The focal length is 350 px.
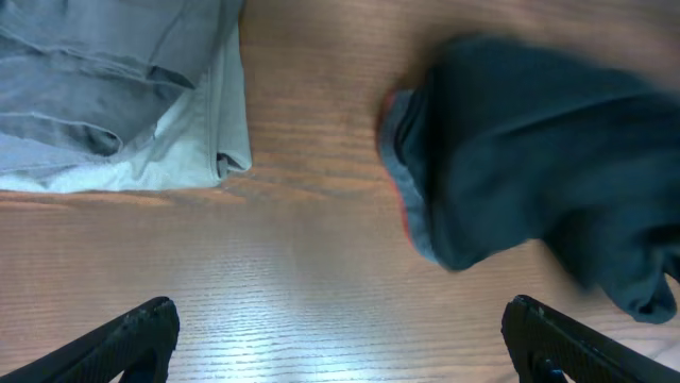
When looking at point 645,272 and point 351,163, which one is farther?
point 645,272

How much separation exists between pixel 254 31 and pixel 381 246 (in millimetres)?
232

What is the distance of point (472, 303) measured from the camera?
13.67 inches

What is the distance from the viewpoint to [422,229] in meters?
0.34

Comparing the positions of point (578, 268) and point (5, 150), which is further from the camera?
point (578, 268)

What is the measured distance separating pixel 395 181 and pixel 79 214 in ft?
0.90

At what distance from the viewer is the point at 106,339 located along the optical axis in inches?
2.68

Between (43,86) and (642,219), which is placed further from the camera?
(642,219)

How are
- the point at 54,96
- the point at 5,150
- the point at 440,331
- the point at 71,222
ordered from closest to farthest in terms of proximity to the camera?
the point at 54,96
the point at 5,150
the point at 71,222
the point at 440,331

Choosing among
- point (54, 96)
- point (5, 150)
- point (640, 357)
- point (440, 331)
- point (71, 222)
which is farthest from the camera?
point (440, 331)

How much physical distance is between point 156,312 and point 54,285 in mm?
268

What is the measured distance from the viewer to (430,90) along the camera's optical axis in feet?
1.08

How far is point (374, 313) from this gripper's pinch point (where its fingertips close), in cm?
24.7

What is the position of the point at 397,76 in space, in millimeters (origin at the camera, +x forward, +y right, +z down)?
(341, 55, -115)

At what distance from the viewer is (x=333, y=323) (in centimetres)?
31.8

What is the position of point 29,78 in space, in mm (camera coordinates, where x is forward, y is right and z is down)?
(208, -191, -69)

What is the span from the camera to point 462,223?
32.8cm

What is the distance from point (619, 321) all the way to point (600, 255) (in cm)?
9.9

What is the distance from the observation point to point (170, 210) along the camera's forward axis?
0.964 feet

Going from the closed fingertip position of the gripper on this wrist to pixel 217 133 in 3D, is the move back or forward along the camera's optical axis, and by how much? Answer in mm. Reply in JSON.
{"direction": "forward", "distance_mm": 177}

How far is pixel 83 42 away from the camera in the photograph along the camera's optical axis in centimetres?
21.6

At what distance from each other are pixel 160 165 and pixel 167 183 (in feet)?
0.05

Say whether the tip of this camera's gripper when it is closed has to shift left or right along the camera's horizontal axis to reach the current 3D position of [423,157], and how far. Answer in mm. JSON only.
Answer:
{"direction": "right", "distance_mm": 77}

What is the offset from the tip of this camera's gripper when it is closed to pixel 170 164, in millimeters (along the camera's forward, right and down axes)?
(167, -130, -55)

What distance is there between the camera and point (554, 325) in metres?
0.07

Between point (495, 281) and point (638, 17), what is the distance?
1.181 feet

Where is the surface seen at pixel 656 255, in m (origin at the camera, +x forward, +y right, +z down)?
(0.354, 0.325, 0.066)
